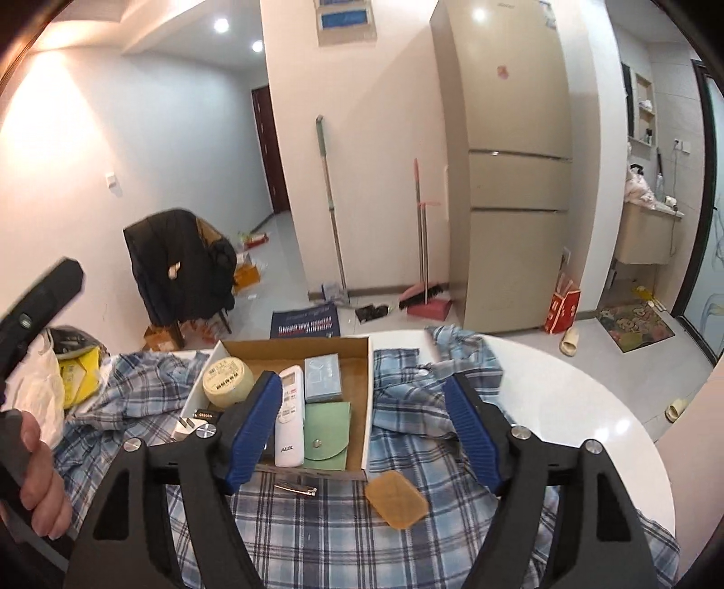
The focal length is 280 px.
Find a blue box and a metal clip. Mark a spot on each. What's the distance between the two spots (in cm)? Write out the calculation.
Blue box: at (322, 378), depth ≈ 34.2 cm
Metal clip: at (295, 488), depth ≈ 24.5 cm
Offset in the image plane ≈ 10.5 cm
Depth offset = 34.2 - 24.5 = 9.7 cm
Total distance = sqrt(offset in the image plane^2 + depth offset^2) = sqrt(10.5^2 + 9.7^2) = 14.3 cm
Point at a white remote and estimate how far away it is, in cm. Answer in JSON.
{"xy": [290, 419], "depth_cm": 29.7}
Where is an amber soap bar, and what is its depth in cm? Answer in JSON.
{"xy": [396, 499], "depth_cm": 21.5}
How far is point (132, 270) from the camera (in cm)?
118.3
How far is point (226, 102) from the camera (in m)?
2.582
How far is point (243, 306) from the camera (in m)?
2.005
